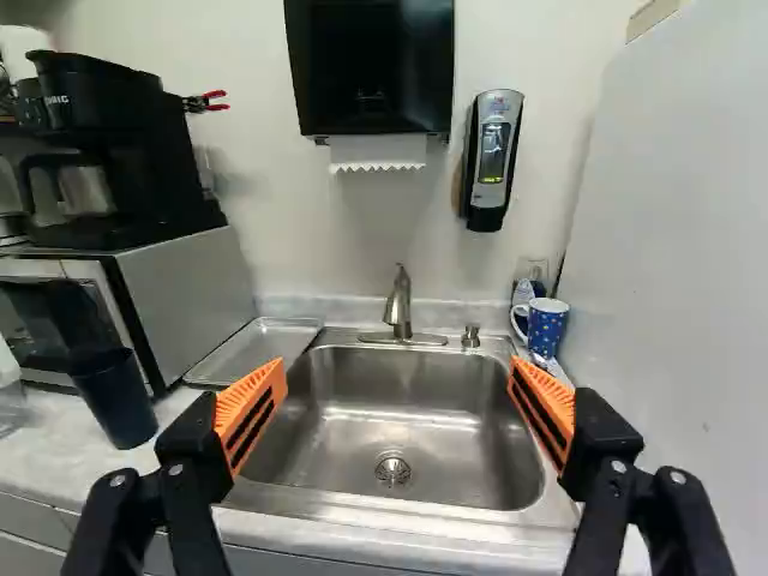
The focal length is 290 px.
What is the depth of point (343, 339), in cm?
84.7
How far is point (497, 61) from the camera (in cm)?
62.9
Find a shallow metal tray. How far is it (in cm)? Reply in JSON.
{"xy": [255, 348], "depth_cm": 80.2}
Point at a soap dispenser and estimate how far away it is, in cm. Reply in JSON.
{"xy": [492, 156], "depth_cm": 64.0}
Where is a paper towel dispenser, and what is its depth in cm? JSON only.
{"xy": [373, 71], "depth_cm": 49.6}
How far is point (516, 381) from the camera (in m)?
0.17
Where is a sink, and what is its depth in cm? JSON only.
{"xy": [396, 421], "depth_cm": 81.4}
